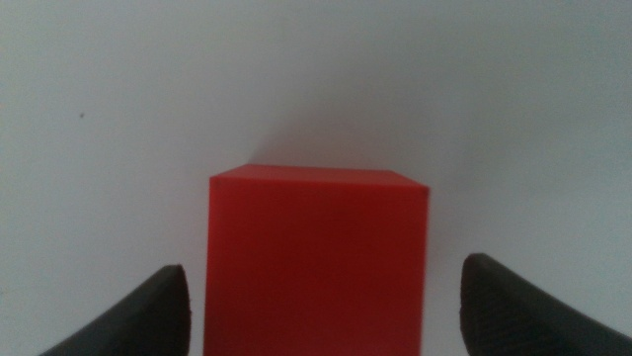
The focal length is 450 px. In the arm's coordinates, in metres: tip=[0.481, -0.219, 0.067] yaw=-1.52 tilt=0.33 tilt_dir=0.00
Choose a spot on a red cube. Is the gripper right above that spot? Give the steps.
Red cube: pixel (316, 262)
Going straight down, the gripper lands at: (334, 287)
Gap right in the image ≈ -0.004 m
Gap up in the image ≈ 0.010 m
Image right, in the arm's axes = (cos(yaw), sin(yaw)) = (cos(-1.52), sin(-1.52)) = (0.051, -0.999)
Image up, in the arm's axes = (-sin(yaw), cos(yaw)) = (0.999, 0.051)
Move = gap right × image right + gap up × image up = -0.004 × (0.051, -0.999) + 0.010 × (0.999, 0.051) = (0.010, 0.005) m
Target = tip + move = (0.481, -0.219) + (0.010, 0.005) = (0.491, -0.214) m
Length of the move = √(0.010² + 0.005²) = 0.011 m
Lined up (within 0.02 m)? 0.011 < 0.02, so yes
